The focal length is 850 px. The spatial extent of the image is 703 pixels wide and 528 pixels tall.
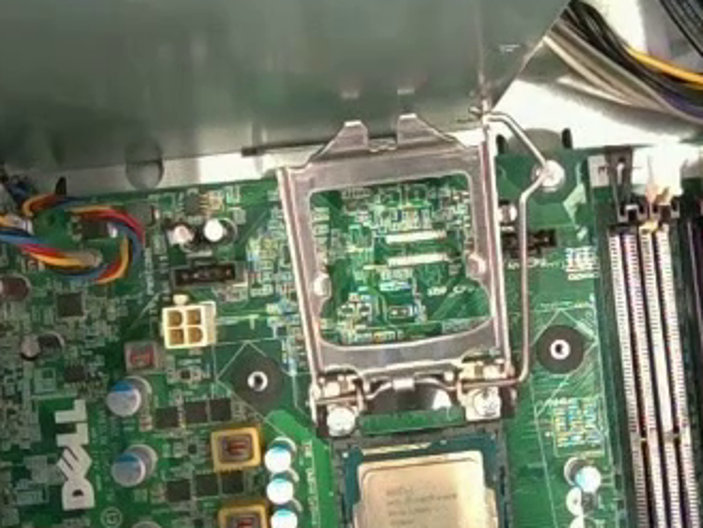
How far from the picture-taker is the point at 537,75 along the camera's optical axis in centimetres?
22.2

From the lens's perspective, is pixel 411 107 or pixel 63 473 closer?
pixel 411 107

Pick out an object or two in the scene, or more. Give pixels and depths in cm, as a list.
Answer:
- green motherboard (144, 375): 21.2 cm
- cpu (424, 511): 20.3 cm

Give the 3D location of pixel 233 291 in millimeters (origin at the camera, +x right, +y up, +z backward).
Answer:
(-29, -7, -213)

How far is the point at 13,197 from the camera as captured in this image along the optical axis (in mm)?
206

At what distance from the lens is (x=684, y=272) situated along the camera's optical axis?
20.6 centimetres

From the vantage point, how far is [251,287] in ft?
0.697

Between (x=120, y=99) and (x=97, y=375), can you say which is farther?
(x=97, y=375)

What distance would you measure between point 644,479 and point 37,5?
171mm

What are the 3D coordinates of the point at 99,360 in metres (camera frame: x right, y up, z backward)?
(-0.062, -0.024, -0.212)

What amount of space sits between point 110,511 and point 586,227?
138mm

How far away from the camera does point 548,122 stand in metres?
0.221

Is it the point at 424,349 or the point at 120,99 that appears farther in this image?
the point at 424,349

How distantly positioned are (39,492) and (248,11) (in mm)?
147

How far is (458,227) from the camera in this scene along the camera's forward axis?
0.212 m

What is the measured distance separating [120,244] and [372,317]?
0.213 feet

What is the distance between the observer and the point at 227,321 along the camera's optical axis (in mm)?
212

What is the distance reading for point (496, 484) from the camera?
0.206 m
